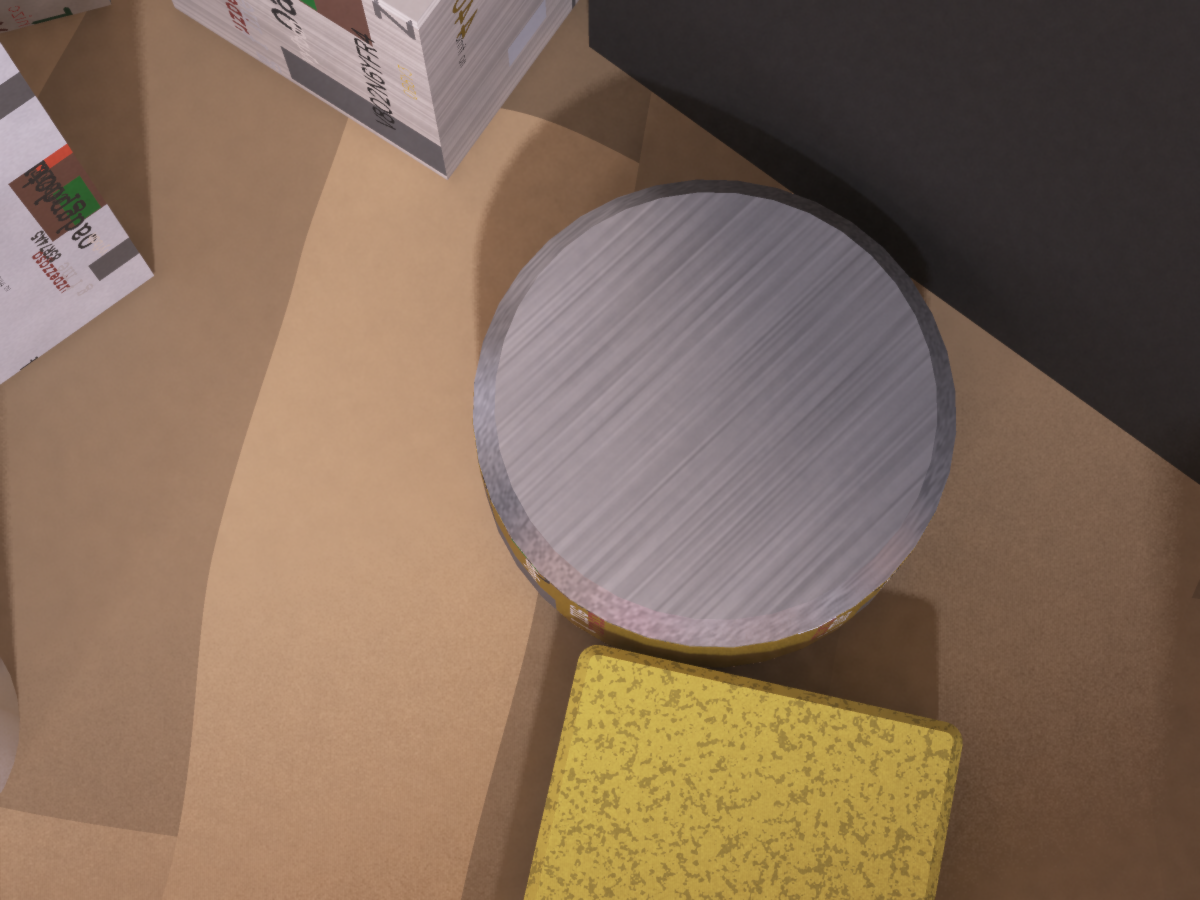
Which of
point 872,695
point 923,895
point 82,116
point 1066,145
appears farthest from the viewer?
point 82,116

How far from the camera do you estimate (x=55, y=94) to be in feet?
1.314

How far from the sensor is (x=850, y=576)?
34.2cm

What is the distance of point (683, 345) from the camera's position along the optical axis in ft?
1.154

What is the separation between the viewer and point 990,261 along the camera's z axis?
0.360m

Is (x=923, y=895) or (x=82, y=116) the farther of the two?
(x=82, y=116)

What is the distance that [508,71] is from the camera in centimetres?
39.0

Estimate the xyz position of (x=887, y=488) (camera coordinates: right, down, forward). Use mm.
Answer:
(49, 7, 346)

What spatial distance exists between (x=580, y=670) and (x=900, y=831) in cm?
6.1

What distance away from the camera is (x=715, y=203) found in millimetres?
358

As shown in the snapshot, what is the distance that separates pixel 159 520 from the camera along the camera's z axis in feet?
1.246

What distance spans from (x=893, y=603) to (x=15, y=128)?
177mm

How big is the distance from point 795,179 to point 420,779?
0.442ft

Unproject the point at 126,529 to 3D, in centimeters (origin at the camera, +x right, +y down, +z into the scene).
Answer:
(-8.9, 1.5, 37.9)

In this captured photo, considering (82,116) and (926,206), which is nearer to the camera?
(926,206)

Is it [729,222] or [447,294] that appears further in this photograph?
[447,294]

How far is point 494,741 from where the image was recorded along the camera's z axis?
0.370 metres

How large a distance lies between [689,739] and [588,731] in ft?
0.057

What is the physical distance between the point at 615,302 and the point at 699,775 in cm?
8.3

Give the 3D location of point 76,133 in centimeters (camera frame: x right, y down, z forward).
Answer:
(-10.4, -6.3, 39.8)

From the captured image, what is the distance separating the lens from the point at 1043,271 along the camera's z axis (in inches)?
13.74

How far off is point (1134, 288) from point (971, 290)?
5.0 cm

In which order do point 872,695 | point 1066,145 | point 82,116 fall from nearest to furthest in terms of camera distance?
point 1066,145, point 872,695, point 82,116
